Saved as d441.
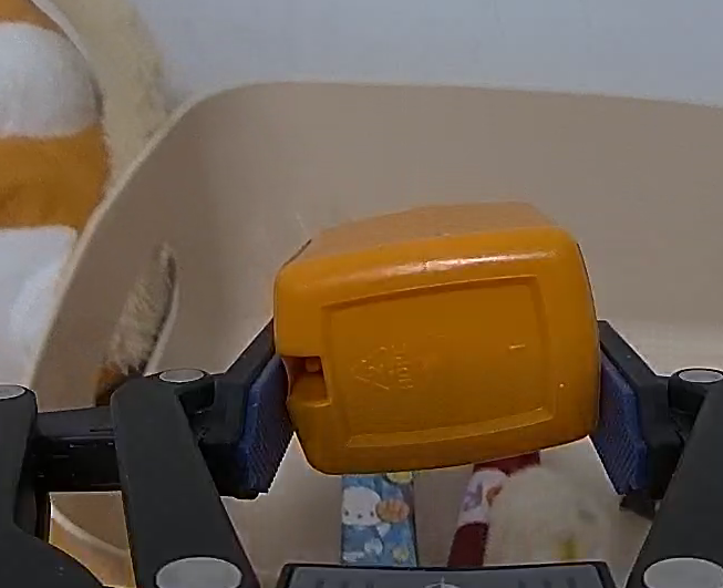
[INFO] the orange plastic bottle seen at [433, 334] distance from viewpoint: 0.12 meters.
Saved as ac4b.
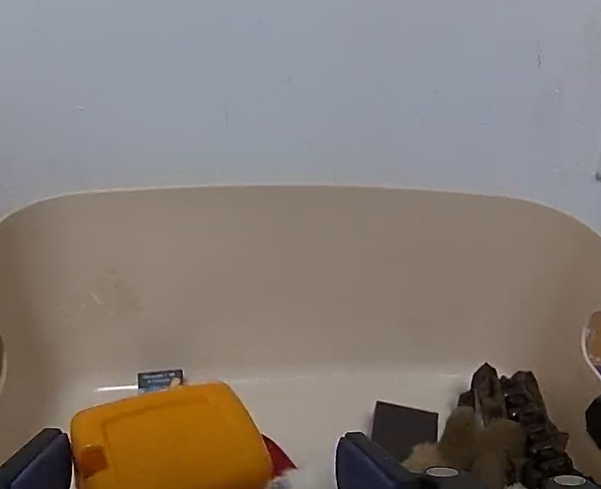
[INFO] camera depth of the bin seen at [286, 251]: 0.30 meters.
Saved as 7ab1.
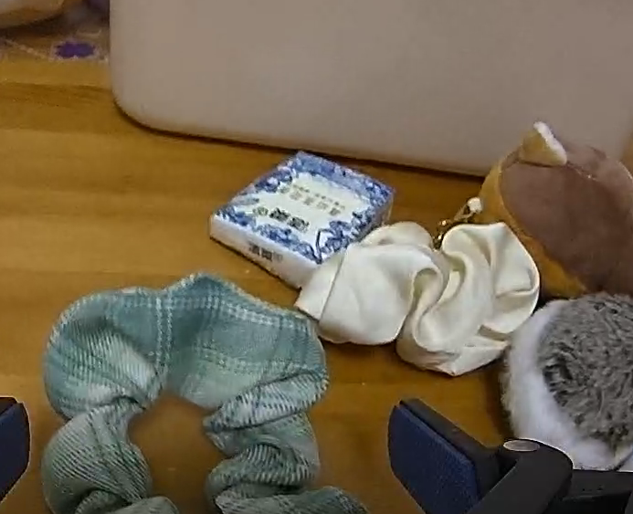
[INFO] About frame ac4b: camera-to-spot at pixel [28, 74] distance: 0.33 meters.
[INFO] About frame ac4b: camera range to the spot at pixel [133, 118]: 0.36 meters.
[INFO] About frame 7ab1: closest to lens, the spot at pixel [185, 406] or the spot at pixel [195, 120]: The spot at pixel [185, 406].
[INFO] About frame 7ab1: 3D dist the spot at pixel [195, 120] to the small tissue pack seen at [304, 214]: 0.08 meters.
